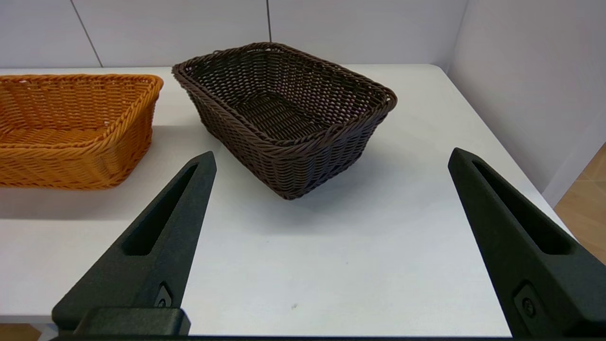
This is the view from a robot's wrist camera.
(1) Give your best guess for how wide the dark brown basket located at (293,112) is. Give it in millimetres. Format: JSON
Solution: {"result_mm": 196}
